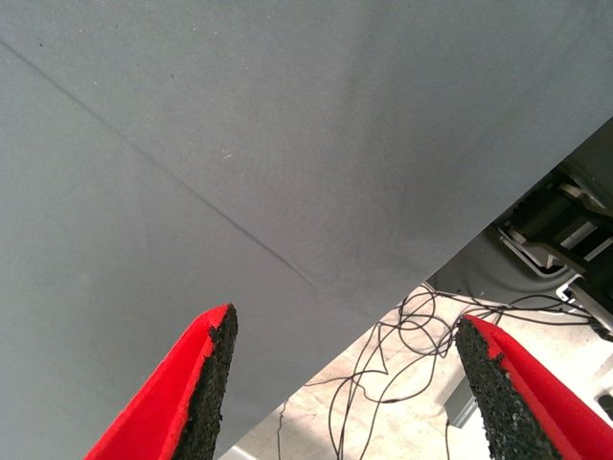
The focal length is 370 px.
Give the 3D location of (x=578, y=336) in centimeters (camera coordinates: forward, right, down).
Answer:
(129.6, 93.7, 36.3)

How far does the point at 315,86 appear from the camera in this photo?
0.26 metres

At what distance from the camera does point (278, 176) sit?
0.28 meters

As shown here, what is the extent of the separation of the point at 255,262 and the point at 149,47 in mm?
174

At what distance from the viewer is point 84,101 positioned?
0.27m

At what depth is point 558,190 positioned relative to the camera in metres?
0.80

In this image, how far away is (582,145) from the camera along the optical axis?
0.876 feet

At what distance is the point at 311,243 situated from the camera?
0.992 feet

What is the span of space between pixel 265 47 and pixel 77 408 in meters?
0.40

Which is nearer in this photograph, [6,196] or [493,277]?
[6,196]

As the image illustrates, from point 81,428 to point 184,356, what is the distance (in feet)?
1.44

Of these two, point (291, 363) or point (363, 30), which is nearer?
point (363, 30)

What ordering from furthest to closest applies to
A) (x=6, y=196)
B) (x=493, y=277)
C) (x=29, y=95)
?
1. (x=493, y=277)
2. (x=6, y=196)
3. (x=29, y=95)

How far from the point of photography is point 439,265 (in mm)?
301

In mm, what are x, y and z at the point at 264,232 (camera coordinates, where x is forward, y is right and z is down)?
(301, -39, -1)

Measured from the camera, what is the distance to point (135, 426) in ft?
0.20

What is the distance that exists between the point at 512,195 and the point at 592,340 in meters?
1.38

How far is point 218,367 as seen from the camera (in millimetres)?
82

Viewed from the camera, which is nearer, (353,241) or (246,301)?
(353,241)

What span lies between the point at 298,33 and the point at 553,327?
141.9 centimetres

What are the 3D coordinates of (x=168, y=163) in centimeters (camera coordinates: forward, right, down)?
(28.3, -11.0, -5.4)

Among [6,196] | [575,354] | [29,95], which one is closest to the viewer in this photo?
[29,95]

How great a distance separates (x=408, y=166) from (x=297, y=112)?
9.0 centimetres
